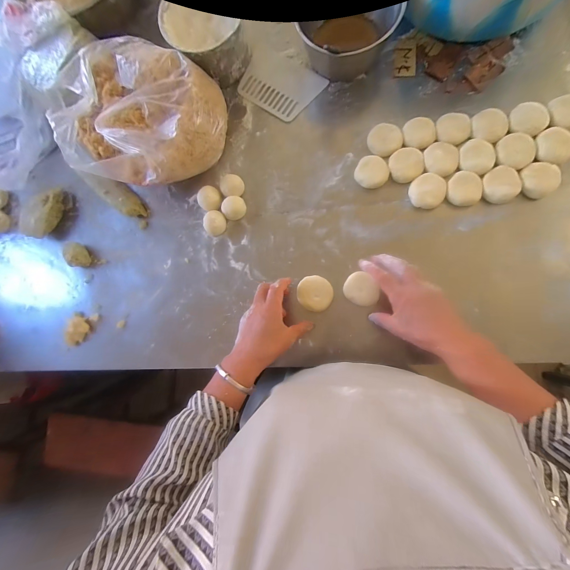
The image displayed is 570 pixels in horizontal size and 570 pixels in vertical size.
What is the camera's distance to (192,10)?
18.89 inches

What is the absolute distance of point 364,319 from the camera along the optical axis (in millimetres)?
451

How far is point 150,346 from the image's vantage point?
0.495 metres

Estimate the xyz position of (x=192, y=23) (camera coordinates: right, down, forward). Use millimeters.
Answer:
(-172, -485, 477)

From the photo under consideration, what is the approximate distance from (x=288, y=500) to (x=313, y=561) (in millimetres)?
36

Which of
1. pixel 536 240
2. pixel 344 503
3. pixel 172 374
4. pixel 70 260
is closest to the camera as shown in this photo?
pixel 344 503

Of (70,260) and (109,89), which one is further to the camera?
(70,260)

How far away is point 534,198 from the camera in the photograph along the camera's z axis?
43.3cm

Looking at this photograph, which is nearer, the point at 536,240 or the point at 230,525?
the point at 230,525

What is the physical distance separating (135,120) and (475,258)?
634 millimetres

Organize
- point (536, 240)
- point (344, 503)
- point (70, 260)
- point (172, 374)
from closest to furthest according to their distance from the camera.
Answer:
point (344, 503) < point (536, 240) < point (70, 260) < point (172, 374)

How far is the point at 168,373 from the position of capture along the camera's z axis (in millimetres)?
1166

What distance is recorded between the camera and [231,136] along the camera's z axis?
20.58 inches

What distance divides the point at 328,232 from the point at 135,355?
436 millimetres

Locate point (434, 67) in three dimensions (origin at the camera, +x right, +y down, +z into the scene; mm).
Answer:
(280, -406, 481)

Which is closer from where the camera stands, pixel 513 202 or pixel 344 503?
pixel 344 503

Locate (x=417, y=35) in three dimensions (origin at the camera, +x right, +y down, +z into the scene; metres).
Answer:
(0.253, -0.476, 0.492)

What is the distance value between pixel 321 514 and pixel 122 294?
523 mm

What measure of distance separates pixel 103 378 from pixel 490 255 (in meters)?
1.289

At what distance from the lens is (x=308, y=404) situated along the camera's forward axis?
26.4 centimetres

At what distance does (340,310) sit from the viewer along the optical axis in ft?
1.517

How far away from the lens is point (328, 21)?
19.84 inches

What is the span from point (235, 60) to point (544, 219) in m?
0.620
